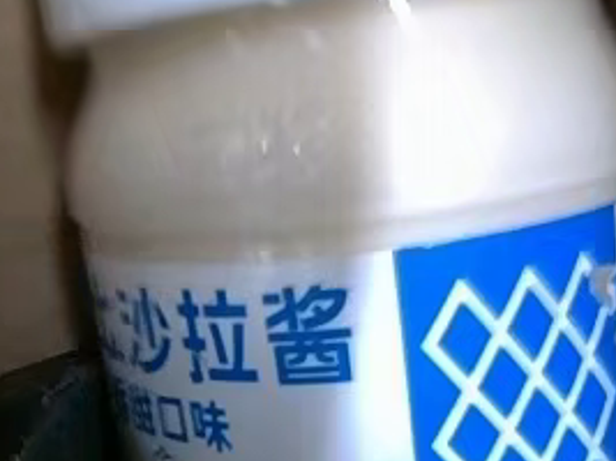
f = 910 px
Under 50 millimetres from the camera, the spot at pixel 474,457? Reply YES or NO.
Answer: NO.
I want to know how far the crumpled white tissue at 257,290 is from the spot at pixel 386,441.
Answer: No crumpled white tissue visible.
Checking: how far is the spot at pixel 414,416 from the spot at pixel 464,17?
Answer: 31 millimetres.
Give a pixel on a whitish plastic jar, and its distance along the optical axis in mm.
Answer: 356,335, 70 millimetres
